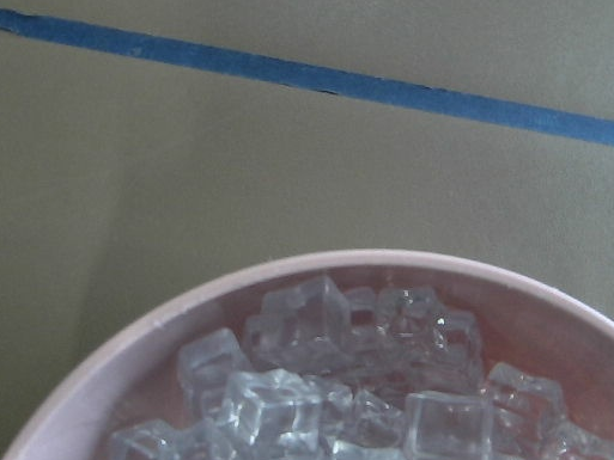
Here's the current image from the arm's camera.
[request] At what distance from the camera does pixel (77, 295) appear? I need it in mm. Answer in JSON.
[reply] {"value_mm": 224}
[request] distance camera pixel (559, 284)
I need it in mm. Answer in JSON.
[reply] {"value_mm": 231}
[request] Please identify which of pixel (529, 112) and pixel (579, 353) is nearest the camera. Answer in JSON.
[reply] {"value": "pixel (579, 353)"}
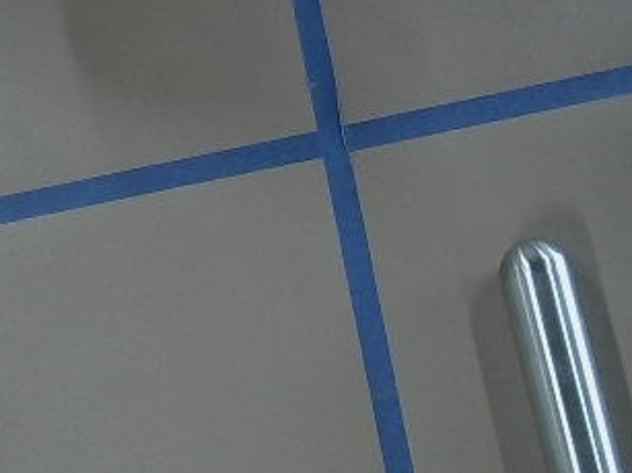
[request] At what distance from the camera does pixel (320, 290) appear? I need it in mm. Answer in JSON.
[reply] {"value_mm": 347}
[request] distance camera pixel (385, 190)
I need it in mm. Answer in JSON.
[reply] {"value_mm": 349}
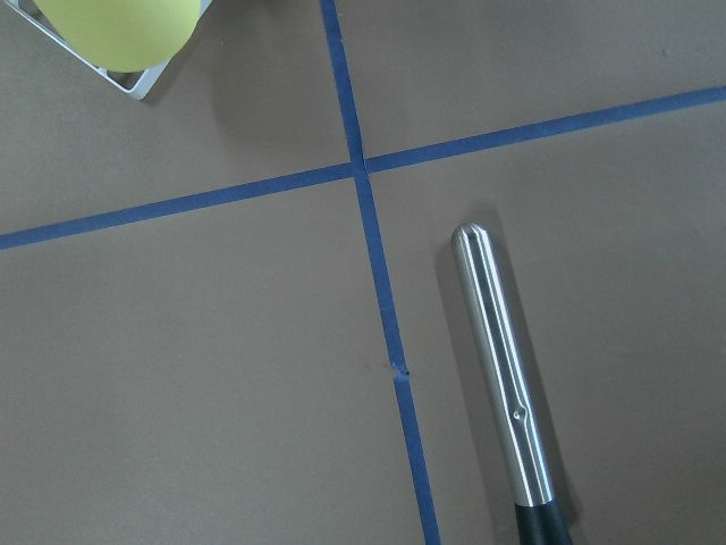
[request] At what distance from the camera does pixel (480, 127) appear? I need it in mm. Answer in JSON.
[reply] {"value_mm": 343}
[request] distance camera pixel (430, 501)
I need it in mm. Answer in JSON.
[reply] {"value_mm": 341}
